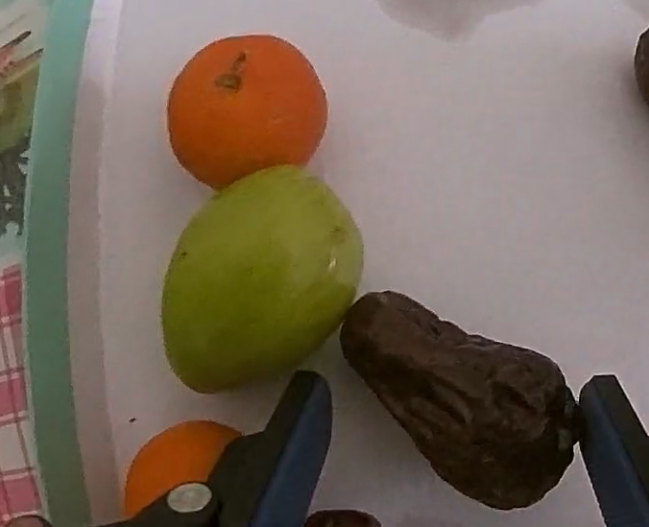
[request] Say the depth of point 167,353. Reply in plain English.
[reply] It's 0.128 metres away.
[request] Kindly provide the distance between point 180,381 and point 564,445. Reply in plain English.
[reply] Looks like 0.092 metres.
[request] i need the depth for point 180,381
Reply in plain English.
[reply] Its depth is about 0.143 metres.
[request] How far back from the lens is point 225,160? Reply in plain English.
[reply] I'd say 0.129 metres.
